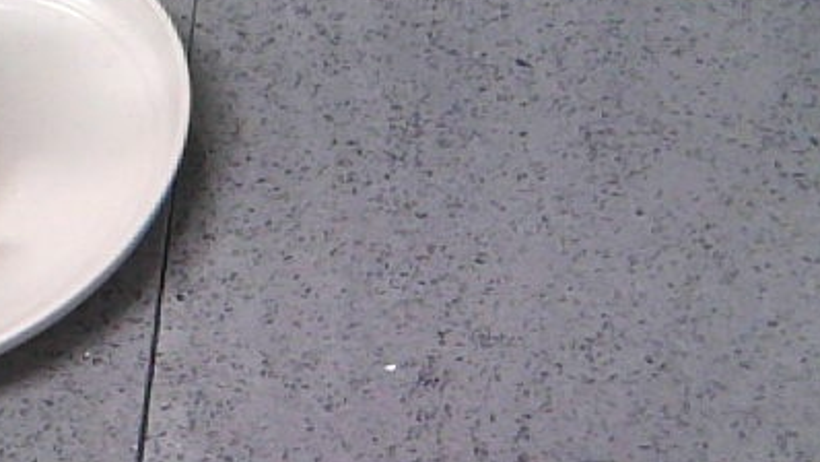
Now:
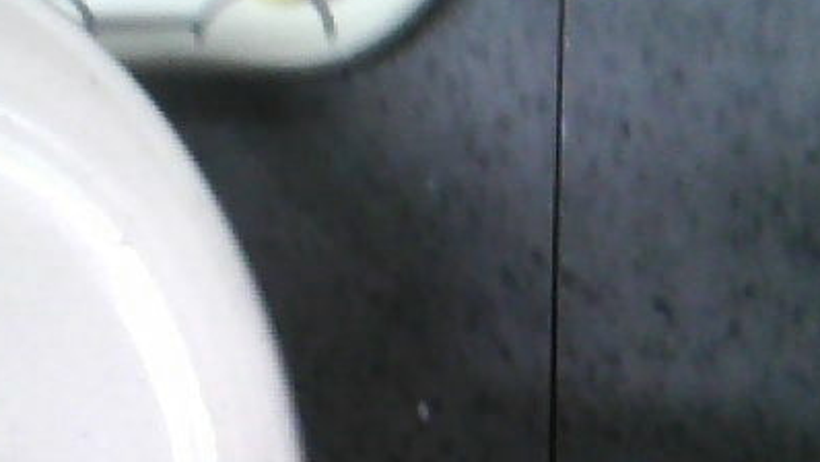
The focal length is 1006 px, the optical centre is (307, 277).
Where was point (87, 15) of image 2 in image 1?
out of view
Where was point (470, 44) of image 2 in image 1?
out of view
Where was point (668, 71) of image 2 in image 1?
out of view
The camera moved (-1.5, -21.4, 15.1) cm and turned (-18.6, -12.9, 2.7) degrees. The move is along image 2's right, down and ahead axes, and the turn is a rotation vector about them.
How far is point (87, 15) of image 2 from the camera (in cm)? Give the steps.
In image 1: out of view, so can't triangulate
Depth by eye ~ 22.9 cm
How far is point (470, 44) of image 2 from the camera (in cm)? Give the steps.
In image 1: out of view, so can't triangulate
Depth by eye ~ 20.3 cm
